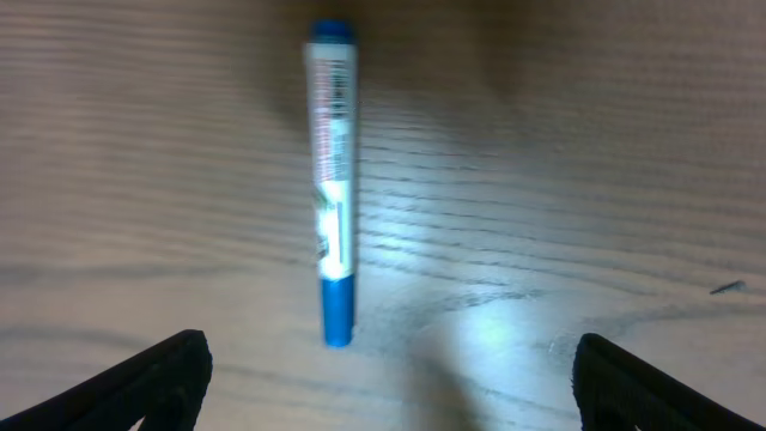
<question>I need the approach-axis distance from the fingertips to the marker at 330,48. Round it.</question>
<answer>0.07 m</answer>
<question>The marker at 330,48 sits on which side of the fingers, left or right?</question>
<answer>left</answer>
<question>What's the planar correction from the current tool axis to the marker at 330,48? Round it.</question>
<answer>0.02 m left / 0.07 m up</answer>
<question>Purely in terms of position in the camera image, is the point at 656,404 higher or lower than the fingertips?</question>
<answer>lower</answer>
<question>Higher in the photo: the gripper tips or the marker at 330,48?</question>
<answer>the marker at 330,48</answer>
